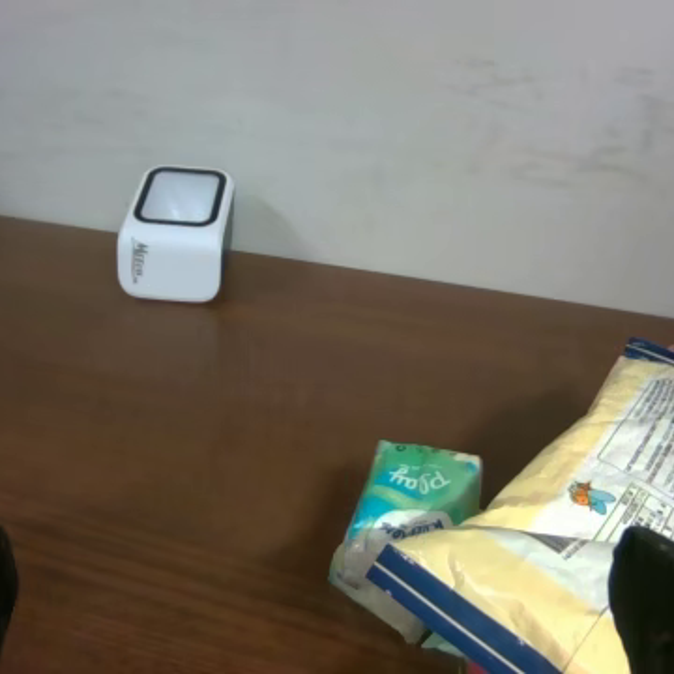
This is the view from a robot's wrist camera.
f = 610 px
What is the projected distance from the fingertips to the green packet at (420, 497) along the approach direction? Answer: Approximately 14.3 centimeters.
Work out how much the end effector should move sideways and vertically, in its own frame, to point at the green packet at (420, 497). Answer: Right 4.8 centimeters, then down 10.5 centimeters.
